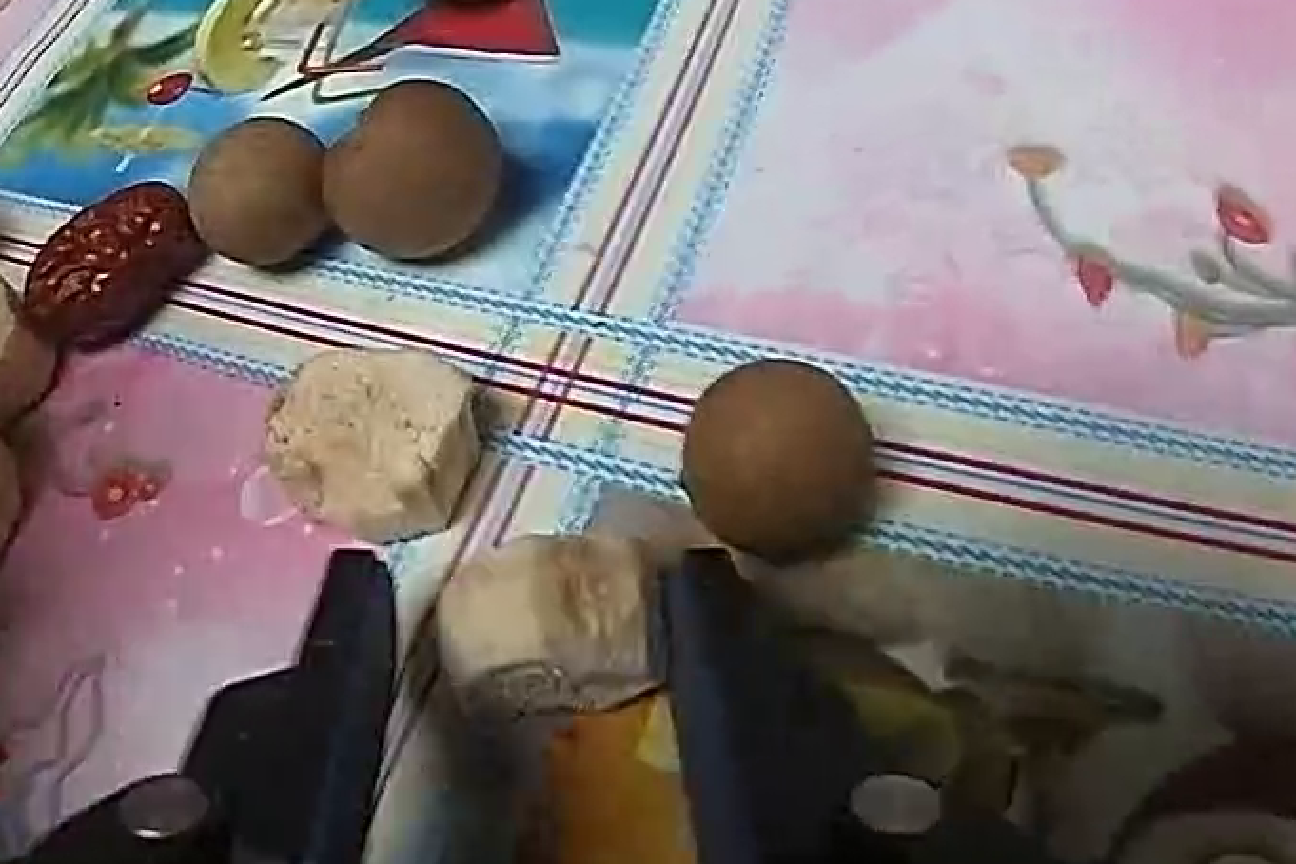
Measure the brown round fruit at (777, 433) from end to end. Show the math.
True size ≈ 2.1 cm
Opposite edges: (777, 360), (777, 558)
Apparent size = 558 - 360 = 198 px
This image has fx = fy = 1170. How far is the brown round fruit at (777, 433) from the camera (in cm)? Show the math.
Distance = focal length · true size / apparent size = 1170 · 2.1 / 198 = 12.4 cm
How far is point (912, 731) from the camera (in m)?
0.111
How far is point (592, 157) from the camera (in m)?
0.171
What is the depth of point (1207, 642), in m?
0.107
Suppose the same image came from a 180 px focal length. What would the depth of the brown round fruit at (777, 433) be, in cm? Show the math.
Distance = focal length · true size / apparent size = 180 · 2.1 / 198 = 1.9 cm
